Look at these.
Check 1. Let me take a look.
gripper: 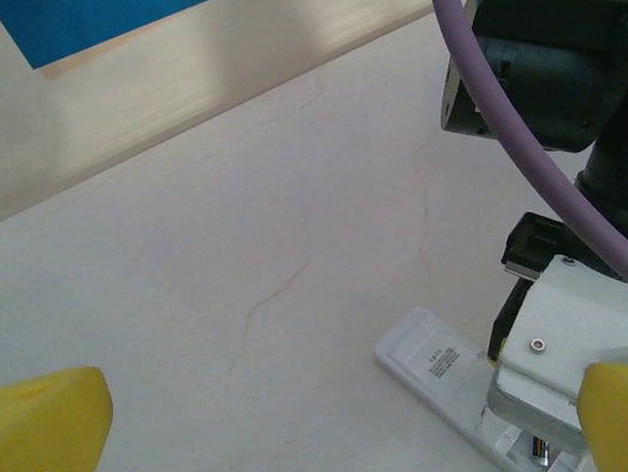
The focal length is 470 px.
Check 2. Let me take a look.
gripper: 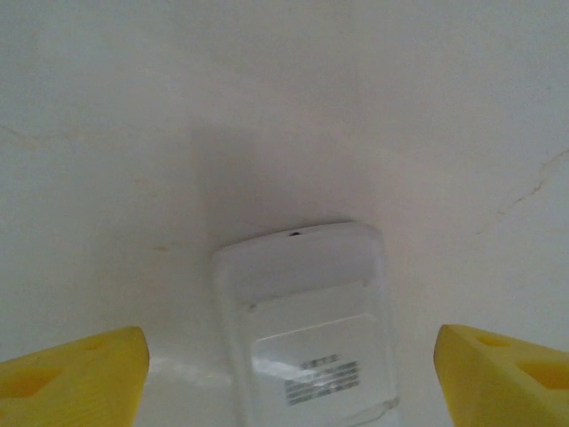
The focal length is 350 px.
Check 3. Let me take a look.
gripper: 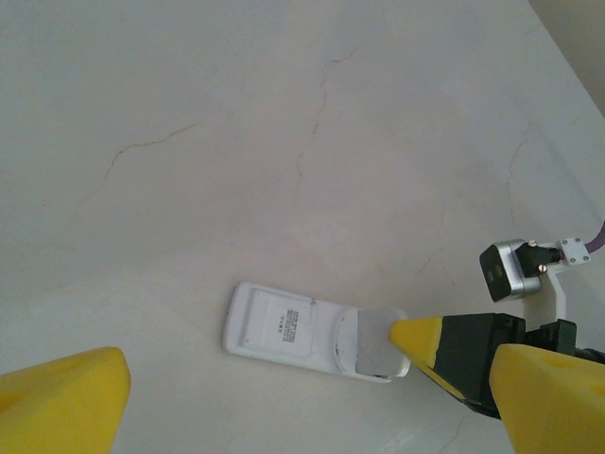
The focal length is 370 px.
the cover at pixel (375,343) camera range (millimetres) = 293
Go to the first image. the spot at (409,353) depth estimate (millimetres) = 338
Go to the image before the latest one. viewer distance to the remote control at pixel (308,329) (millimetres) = 108
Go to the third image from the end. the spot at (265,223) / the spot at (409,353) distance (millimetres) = 199
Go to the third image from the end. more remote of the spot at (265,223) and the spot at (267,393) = spot at (265,223)
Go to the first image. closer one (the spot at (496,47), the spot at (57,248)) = spot at (496,47)
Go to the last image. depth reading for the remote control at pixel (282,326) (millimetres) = 287
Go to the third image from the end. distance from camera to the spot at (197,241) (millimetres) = 467
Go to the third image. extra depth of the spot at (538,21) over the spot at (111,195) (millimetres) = 332
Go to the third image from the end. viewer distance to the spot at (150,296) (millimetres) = 433
